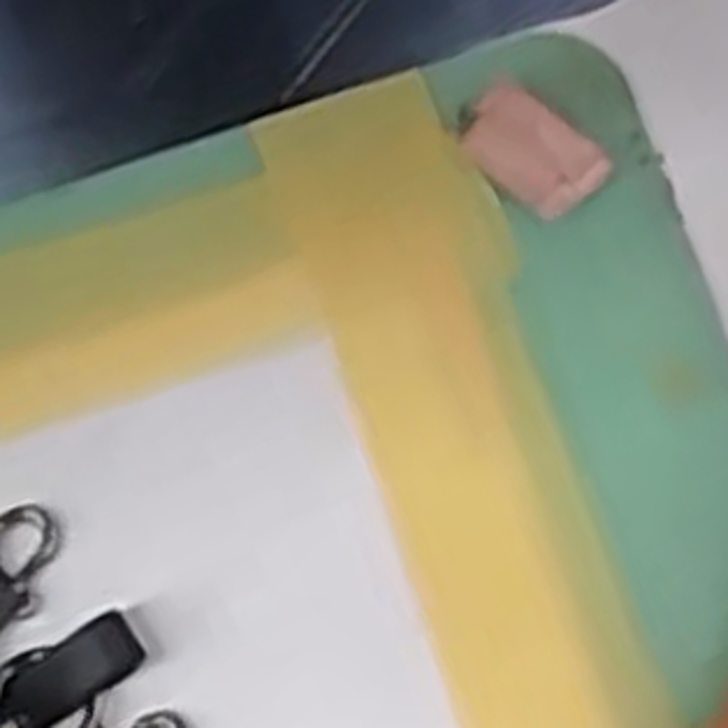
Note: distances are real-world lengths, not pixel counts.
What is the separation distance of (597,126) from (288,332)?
8.2 cm

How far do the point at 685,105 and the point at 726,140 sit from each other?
0.042 feet

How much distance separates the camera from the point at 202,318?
0.363 metres

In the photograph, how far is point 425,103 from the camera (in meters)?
0.364

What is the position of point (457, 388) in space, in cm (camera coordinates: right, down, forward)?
(2.0, 0.5, 35.1)

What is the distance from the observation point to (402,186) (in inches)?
14.19

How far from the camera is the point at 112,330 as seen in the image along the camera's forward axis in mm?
364

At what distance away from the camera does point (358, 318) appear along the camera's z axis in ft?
1.173

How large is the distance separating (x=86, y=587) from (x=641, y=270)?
0.444 feet

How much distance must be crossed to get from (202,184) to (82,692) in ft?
0.365

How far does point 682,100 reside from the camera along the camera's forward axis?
0.364 m

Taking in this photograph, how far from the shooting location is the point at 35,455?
0.364 metres

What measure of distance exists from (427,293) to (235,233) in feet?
0.149

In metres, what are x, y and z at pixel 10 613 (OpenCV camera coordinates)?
(-0.072, 0.051, 0.351)

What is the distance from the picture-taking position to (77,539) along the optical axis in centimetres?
35.8

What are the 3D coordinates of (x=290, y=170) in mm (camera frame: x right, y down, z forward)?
(-16, -43, 366)

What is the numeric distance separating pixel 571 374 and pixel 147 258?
0.318 feet

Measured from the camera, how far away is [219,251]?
1.199 feet
